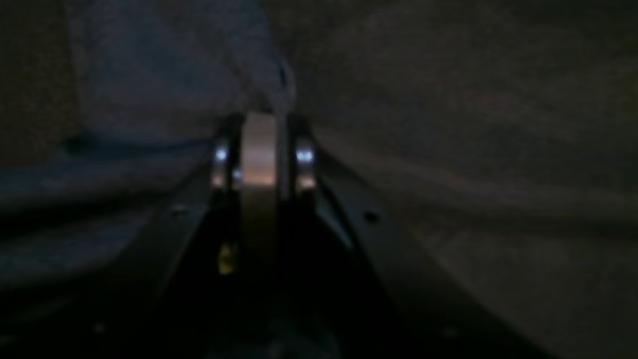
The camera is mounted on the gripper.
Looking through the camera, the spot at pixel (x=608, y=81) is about 23.7 cm away.
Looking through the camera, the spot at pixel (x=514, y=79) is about 22.9 cm away.
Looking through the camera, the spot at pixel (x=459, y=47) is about 22.5 cm away.
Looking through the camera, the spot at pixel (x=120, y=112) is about 19.0 cm away.
